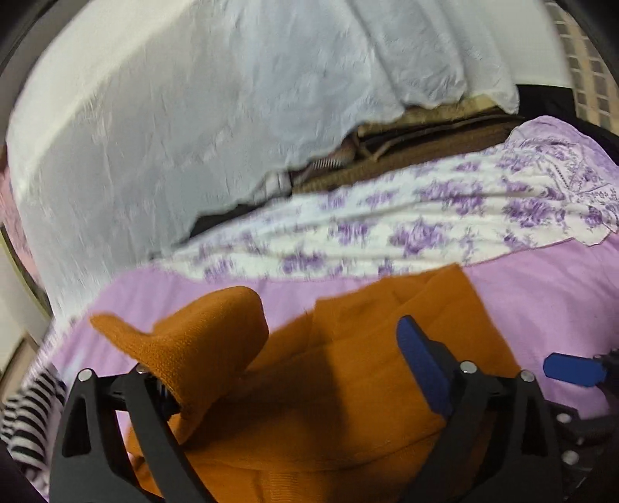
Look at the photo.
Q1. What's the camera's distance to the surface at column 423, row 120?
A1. 441 millimetres.

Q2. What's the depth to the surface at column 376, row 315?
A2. 189 millimetres.

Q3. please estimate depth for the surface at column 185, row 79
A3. 398 millimetres.

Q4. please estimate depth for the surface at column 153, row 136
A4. 458 millimetres.

